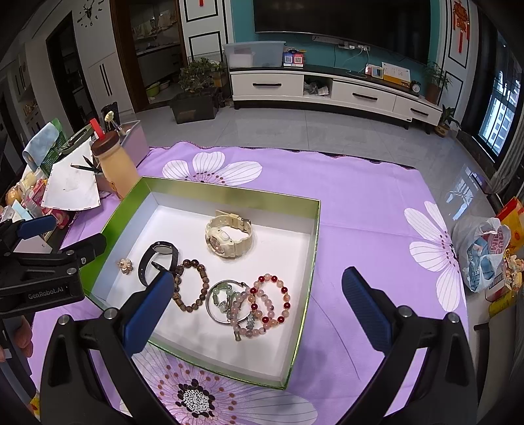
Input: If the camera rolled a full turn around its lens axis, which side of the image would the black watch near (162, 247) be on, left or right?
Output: left
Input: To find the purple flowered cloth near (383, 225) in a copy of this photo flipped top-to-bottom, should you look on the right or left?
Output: right
